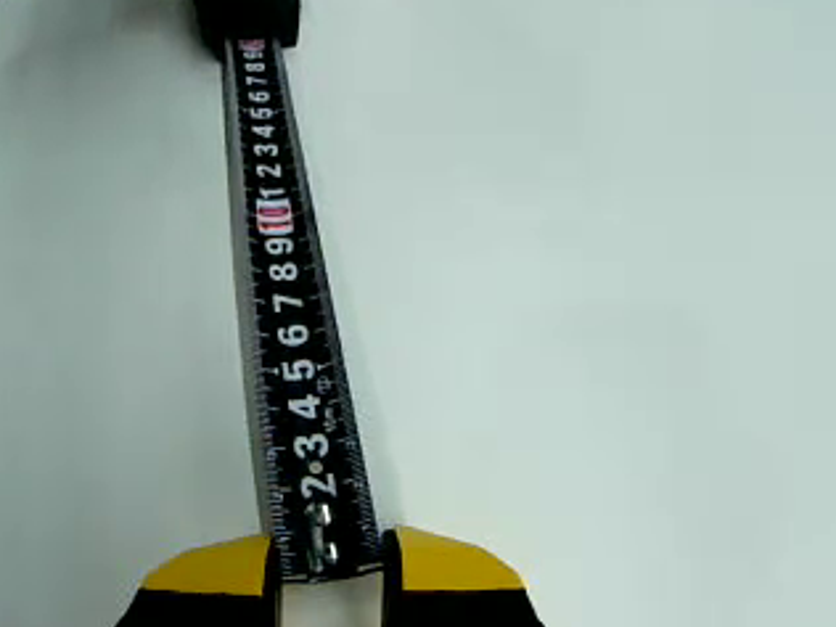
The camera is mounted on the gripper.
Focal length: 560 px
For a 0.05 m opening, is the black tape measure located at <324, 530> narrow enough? Yes.
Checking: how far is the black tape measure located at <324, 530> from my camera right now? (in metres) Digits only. 0.110
